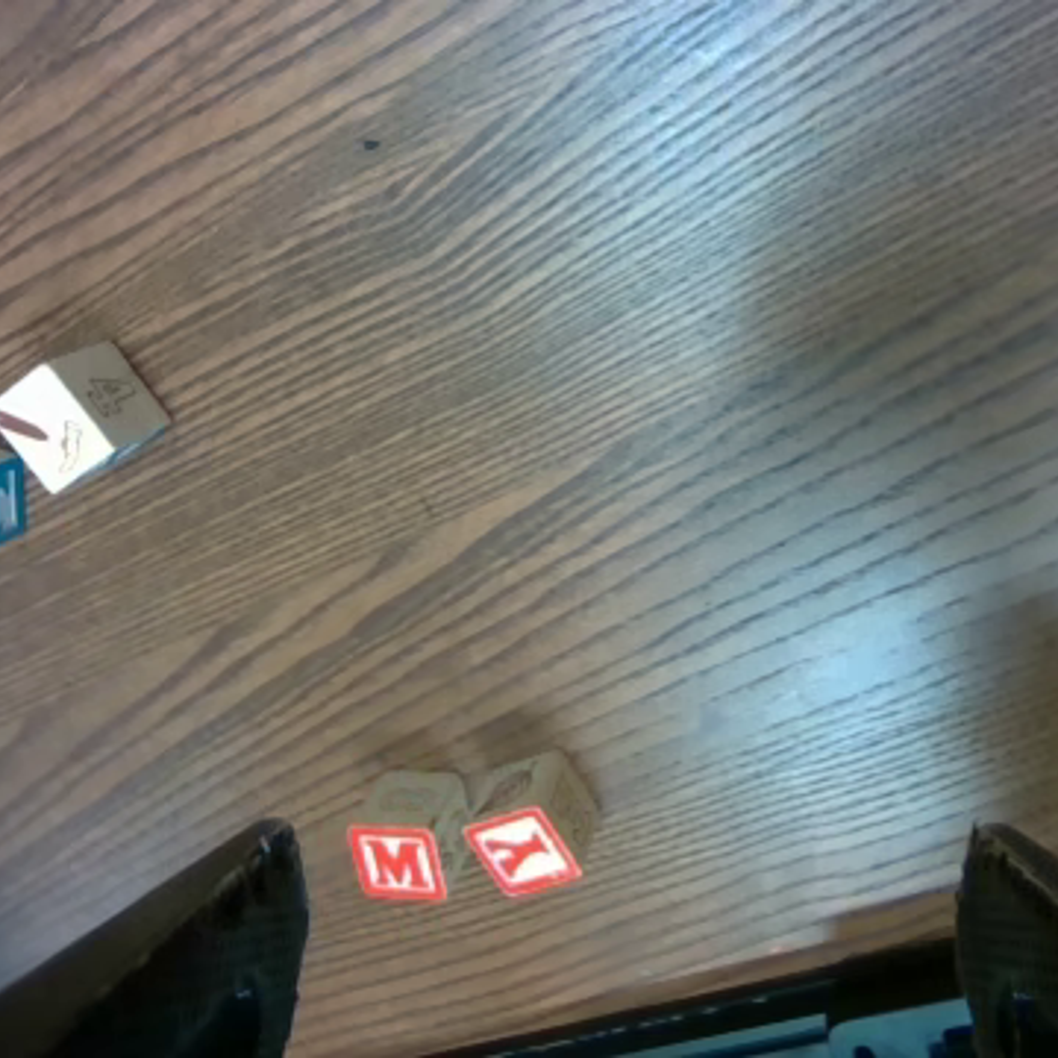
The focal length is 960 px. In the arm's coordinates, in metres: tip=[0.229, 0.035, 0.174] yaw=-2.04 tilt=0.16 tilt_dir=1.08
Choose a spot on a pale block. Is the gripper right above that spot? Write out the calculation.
Pale block: pixel (533, 818)
Going straight down, the gripper lands at: (738, 378)
Gap right in the image ≈ -0.055 m
Gap up in the image ≈ -0.137 m
Image right, in the arm's axes = (cos(yaw), sin(yaw)) = (cos(-2.04), sin(-2.04)) = (-0.452, -0.892)
Image up, in the arm's axes = (-sin(yaw), cos(yaw)) = (0.892, -0.452)
Move = gap right × image right + gap up × image up = -0.055 × (-0.452, -0.892) + (-0.137) × (0.892, -0.452) = (-0.097, 0.111) m
New position = tip + move = (0.229, 0.035) + (-0.097, 0.111) = (0.132, 0.146) m
Length of the move = √((-0.097)² + 0.111²) = 0.147 m
Lined up (within 0.02 m)? 0.147 ≥ 0.02, so no
